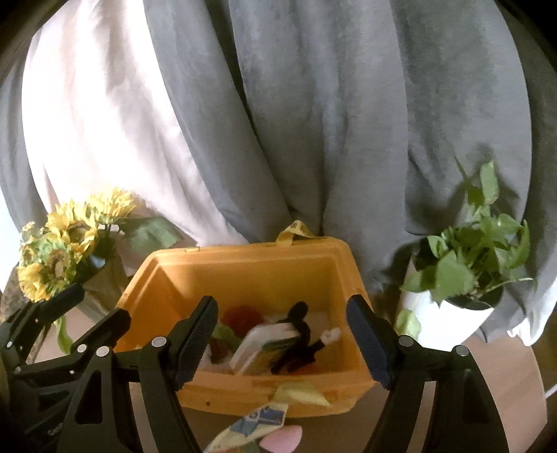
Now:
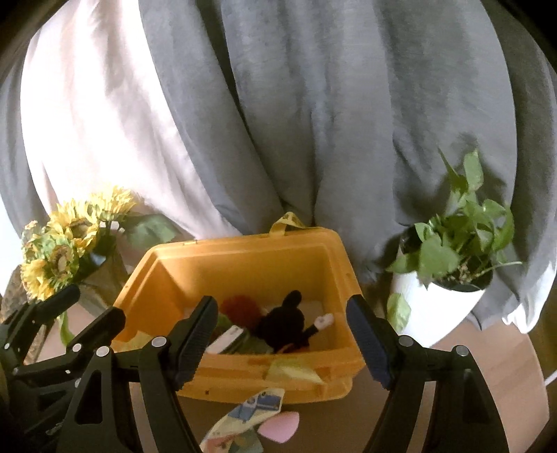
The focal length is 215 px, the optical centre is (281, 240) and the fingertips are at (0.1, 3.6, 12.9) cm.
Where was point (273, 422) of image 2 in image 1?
[275, 436]
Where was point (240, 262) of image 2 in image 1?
[244, 271]
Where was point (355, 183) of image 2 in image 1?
[367, 190]
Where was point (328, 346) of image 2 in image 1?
[335, 363]
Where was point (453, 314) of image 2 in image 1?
[462, 329]
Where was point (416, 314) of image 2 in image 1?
[426, 331]
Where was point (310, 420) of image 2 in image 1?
[313, 434]
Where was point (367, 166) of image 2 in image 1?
[381, 173]
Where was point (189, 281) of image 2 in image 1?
[191, 288]
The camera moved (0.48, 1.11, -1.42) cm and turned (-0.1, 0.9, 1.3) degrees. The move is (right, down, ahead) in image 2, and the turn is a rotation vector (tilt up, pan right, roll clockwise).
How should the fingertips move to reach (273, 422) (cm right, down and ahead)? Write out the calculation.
Match in image 1: (275, 436)
Lens distortion: too large to triangulate
Depth by eye ~ 17.6 cm
Right of the camera ~ -0.9 cm
Down from the camera ~ 20.4 cm
From the fingertips = (right, down, depth) - fingertips = (-0.9, 20.4, 17.6) - (0.1, 3.6, 12.9) = (-1.0, 16.8, 4.7) cm
Between the fingers? no
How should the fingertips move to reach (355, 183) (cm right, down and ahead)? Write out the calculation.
Match in image 1: (367, 190)
Lens distortion: small
Without the rotation = (367, 190) rotated by (0.1, -0.9, -1.3) degrees = (362, 188)
Shift in x = 362 - 355 = 7 px, too small to triangulate
Depth by eye ~ 24.6 cm
Right of the camera ~ 9.1 cm
Down from the camera ~ -7.0 cm
From the fingertips = (right, down, depth) - fingertips = (9.1, -7.0, 24.6) - (0.1, 3.6, 12.9) = (9.0, -10.6, 11.7) cm
Between the fingers? no
